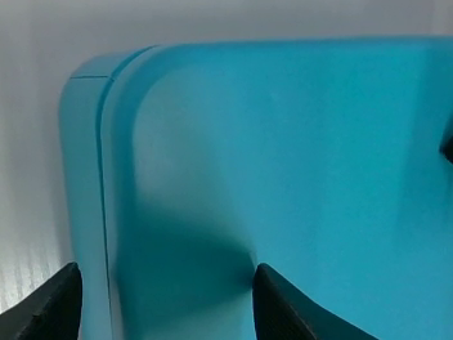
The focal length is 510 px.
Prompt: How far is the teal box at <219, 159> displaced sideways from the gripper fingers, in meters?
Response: 0.015m to the right

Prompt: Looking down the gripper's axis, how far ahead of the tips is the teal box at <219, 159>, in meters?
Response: 0.014m

